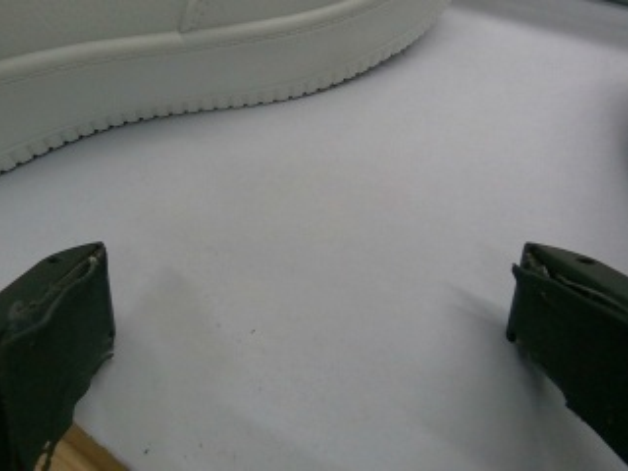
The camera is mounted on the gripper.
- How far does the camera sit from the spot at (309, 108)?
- Around 5.9 in.
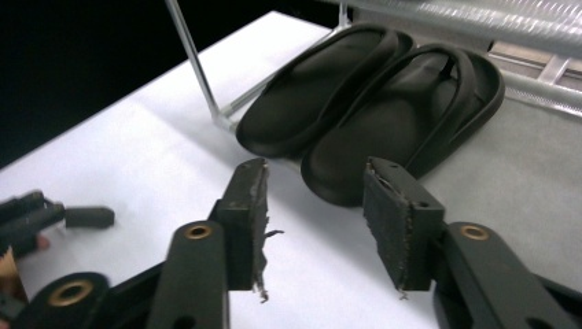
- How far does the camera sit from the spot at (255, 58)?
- Around 18.2 in.
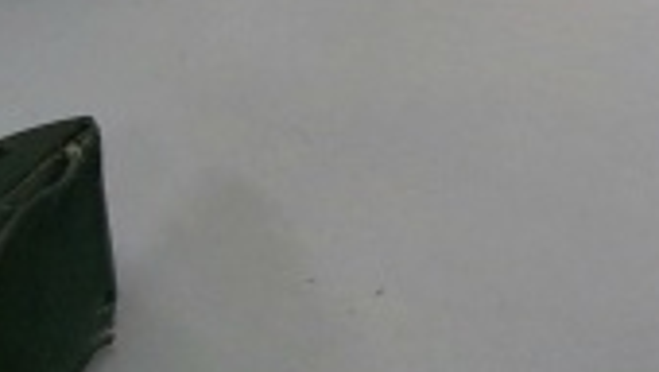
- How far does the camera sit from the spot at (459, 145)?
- Around 4.4 in.
